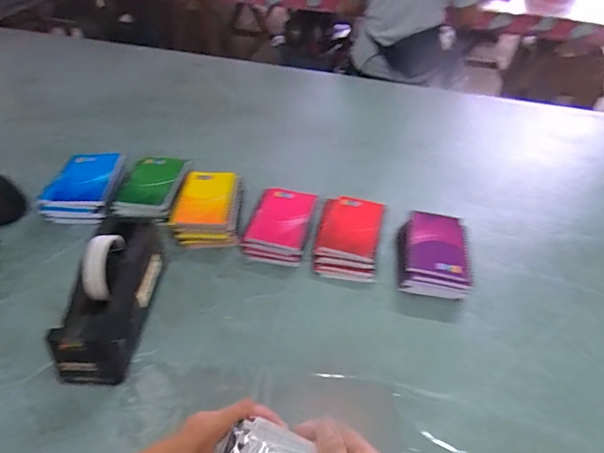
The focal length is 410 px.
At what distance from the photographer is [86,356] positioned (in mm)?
459

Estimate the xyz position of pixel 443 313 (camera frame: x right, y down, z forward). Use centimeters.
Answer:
(20.5, 12.6, 59.1)

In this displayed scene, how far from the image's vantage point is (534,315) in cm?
60.0

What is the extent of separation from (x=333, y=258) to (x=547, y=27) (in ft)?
6.39

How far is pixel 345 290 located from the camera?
606mm

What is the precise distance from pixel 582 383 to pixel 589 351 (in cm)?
5.6

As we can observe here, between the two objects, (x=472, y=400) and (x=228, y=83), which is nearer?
(x=472, y=400)

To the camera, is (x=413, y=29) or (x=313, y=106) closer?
(x=313, y=106)

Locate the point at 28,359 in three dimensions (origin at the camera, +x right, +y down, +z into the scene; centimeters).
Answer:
(-34.4, 16.7, 51.2)

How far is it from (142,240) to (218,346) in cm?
17.2

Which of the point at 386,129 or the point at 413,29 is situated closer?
the point at 386,129

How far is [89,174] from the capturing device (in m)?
0.72

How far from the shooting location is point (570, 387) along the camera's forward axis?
0.52m

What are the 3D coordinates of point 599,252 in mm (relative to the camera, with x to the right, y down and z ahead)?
(522, 46, 713)

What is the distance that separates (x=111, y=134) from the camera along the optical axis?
988 millimetres

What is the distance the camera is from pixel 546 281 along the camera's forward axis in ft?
2.17

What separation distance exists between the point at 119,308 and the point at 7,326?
0.17 m

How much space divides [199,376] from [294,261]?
0.719ft

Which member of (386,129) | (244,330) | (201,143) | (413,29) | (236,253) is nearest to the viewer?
(244,330)

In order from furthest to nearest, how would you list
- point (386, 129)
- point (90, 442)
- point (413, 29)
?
point (413, 29) → point (386, 129) → point (90, 442)

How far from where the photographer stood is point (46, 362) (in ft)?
1.67

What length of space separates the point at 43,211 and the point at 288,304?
1.479 ft

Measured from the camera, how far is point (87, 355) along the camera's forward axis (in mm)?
458
